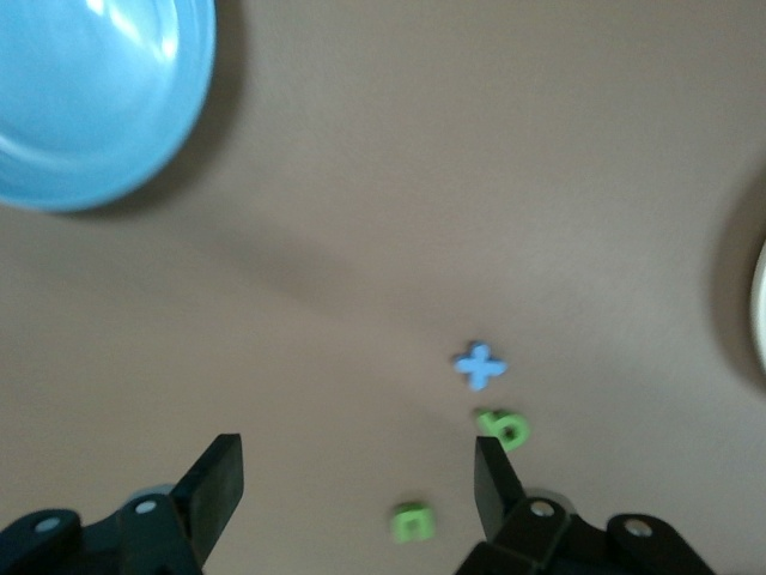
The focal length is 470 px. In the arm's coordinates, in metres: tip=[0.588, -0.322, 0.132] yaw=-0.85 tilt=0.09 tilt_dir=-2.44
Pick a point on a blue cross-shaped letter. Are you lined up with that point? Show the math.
Blue cross-shaped letter: pixel (474, 364)
Where the gripper would land: (371, 352)
Offset right in the image ≈ 0.066 m
Offset up in the image ≈ -0.007 m
Image right, in the arm's axes = (cos(yaw), sin(yaw)) = (cos(-0.85), sin(-0.85)) = (0.660, -0.751)
Image up, in the arm's axes = (-sin(yaw), cos(yaw)) = (0.751, 0.660)
Move = offset right × image right + offset up × image up = 0.066 × (0.660, -0.751) + (-0.007) × (0.751, 0.660) = (0.038, -0.054) m
Goal = tip + move = (0.588, -0.322) + (0.038, -0.054) = (0.626, -0.376) m
Length of the move = √(0.038² + (-0.054)²) = 0.066 m
Lined up (within 0.02 m)? 0.066 ≥ 0.02, so no
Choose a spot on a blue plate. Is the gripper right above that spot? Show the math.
Blue plate: pixel (104, 78)
Where the gripper would land: (371, 352)
Offset right in the image ≈ -0.145 m
Offset up in the image ≈ 0.166 m
Image right, in the arm's axes = (cos(yaw), sin(yaw)) = (cos(-0.85), sin(-0.85)) = (0.660, -0.751)
Image up, in the arm's axes = (-sin(yaw), cos(yaw)) = (0.751, 0.660)
Move = offset right × image right + offset up × image up = -0.145 × (0.660, -0.751) + 0.166 × (0.751, 0.660) = (0.029, 0.218) m
Goal = tip + move = (0.588, -0.322) + (0.029, 0.218) = (0.617, -0.104) m
Length of the move = √(0.029² + 0.218²) = 0.220 m
Lined up (within 0.02 m)? 0.220 ≥ 0.02, so no
